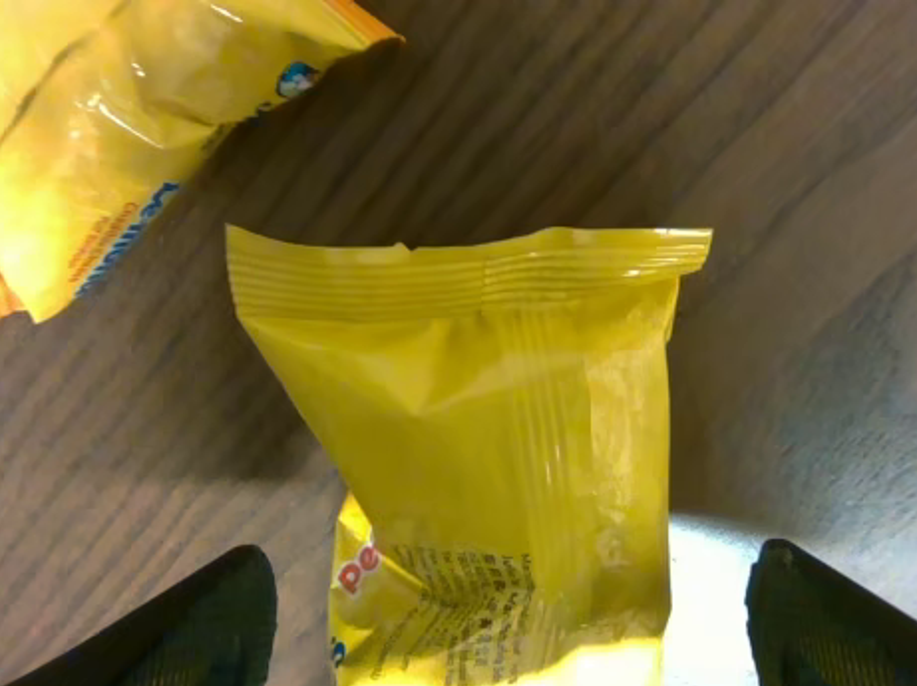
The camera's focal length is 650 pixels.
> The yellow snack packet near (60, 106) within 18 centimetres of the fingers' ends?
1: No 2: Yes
2: Yes
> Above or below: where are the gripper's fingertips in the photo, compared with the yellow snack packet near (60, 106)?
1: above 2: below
2: below
